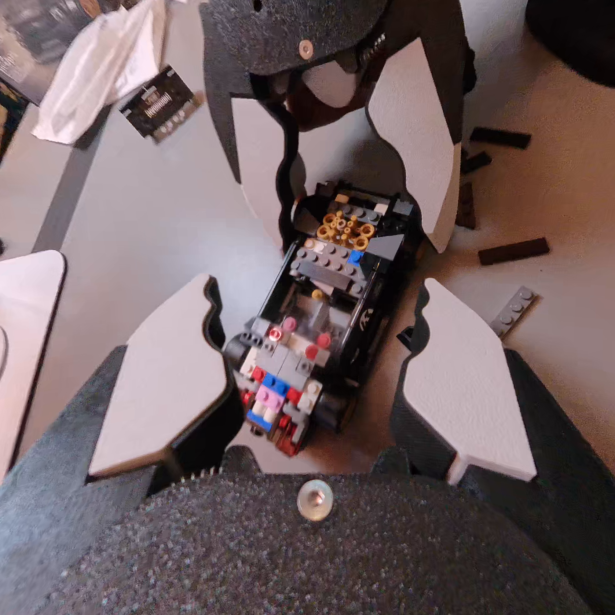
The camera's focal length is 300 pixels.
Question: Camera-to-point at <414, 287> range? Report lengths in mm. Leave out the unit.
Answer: 170

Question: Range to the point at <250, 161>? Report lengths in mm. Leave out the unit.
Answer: 150

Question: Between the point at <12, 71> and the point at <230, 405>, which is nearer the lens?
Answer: point at <230, 405>

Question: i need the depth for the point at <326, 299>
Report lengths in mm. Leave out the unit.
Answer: 170

